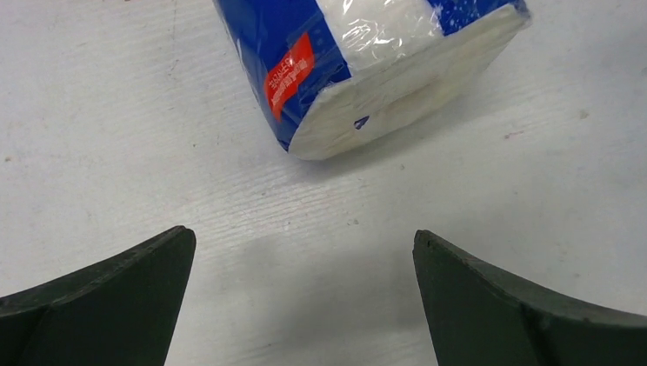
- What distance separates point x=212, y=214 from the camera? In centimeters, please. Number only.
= 21.0
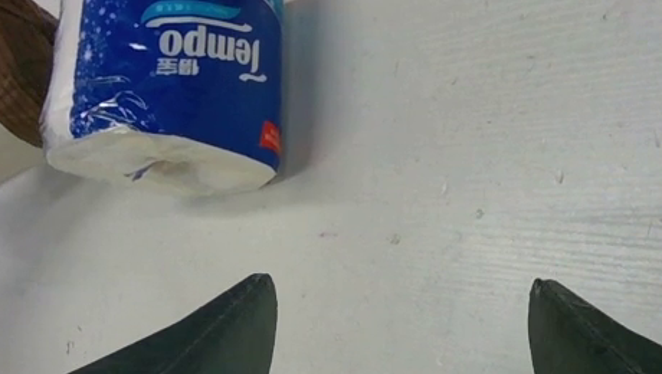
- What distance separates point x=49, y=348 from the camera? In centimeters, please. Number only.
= 45.5
